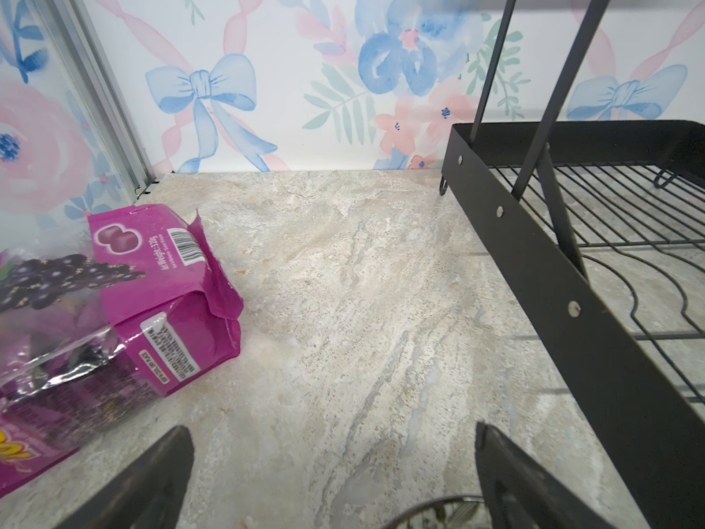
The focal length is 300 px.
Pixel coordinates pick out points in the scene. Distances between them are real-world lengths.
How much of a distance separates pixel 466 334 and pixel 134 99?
1.571 ft

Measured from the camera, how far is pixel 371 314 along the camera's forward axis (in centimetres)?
23.4

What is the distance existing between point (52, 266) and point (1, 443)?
9.0cm

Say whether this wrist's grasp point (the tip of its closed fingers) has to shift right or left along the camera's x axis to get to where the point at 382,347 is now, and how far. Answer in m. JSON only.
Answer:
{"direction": "right", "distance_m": 0.026}

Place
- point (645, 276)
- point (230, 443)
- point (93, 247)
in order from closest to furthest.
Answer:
point (230, 443) → point (93, 247) → point (645, 276)

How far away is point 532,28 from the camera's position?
37.9cm

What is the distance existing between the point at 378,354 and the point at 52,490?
195 millimetres

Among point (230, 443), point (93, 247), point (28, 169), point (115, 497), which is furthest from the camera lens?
point (28, 169)

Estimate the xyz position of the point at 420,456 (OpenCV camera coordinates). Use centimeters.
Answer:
(3.7, 9.9, 16.4)

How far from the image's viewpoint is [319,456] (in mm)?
163

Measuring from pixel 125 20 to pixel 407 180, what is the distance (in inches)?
14.79

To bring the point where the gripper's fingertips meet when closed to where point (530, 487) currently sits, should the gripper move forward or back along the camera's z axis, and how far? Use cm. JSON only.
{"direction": "back", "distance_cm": 2.4}

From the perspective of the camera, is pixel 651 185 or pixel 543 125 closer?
pixel 543 125

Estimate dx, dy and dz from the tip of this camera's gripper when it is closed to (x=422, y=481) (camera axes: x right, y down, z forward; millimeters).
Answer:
(42, 55, 62)

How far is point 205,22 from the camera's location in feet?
1.117

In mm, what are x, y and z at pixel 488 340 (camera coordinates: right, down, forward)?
(97, 51, 219)

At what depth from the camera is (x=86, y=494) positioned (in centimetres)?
14.5

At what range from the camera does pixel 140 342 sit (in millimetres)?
148

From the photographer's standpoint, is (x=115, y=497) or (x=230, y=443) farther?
(x=230, y=443)

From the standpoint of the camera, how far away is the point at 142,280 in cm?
16.6

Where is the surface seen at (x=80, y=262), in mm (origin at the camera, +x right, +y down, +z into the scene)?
(-171, -1, 176)

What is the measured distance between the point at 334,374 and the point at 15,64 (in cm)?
42.4

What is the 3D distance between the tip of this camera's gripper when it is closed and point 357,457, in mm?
85

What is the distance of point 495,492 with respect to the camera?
85mm

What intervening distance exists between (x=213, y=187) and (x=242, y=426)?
296 millimetres

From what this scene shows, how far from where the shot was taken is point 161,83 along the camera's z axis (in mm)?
373

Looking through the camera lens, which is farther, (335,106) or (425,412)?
(335,106)
